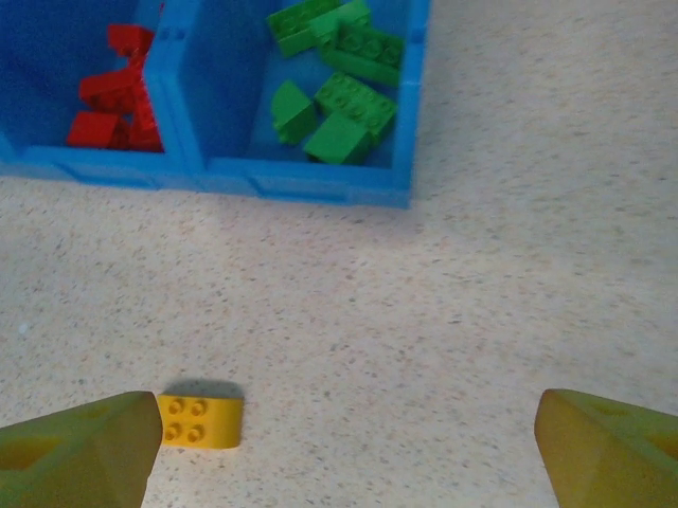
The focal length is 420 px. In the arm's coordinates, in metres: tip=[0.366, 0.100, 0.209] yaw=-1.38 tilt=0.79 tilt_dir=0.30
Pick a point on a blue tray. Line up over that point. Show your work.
Blue tray: at (215, 69)
Going straight down, the gripper lands at: (380, 402)
Offset right in the image: about -0.100 m
Offset up in the image: about 0.216 m
Image right, in the arm's axes = (cos(yaw), sin(yaw)) = (cos(-1.38), sin(-1.38)) = (0.190, -0.982)
Image up, in the arm's axes = (-sin(yaw), cos(yaw)) = (0.982, 0.190)
Move = offset right * image right + offset up * image up = -0.100 * (0.190, -0.982) + 0.216 * (0.982, 0.190) = (0.193, 0.139) m
Goal = tip + move = (0.366, 0.100) + (0.193, 0.139) = (0.559, 0.239) m
Length of the move = sqrt(0.193^2 + 0.139^2) = 0.238 m
Lined up already (within 0.02 m)? 0.238 >= 0.02, so no
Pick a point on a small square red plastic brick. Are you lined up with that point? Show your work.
Small square red plastic brick: at (92, 129)
Going straight down, the gripper lands at: (380, 402)
Offset right in the image: about -0.223 m
Offset up in the image: about 0.211 m
Image right, in the arm's axes = (cos(yaw), sin(yaw)) = (cos(-1.38), sin(-1.38)) = (0.190, -0.982)
Image up, in the arm's axes = (-sin(yaw), cos(yaw)) = (0.982, 0.190)
Move = offset right * image right + offset up * image up = -0.223 * (0.190, -0.982) + 0.211 * (0.982, 0.190) = (0.165, 0.259) m
Goal = tip + move = (0.366, 0.100) + (0.165, 0.259) = (0.531, 0.359) m
Length of the move = sqrt(0.165^2 + 0.259^2) = 0.307 m
Lined up (within 0.02 m)? 0.307 >= 0.02, so no
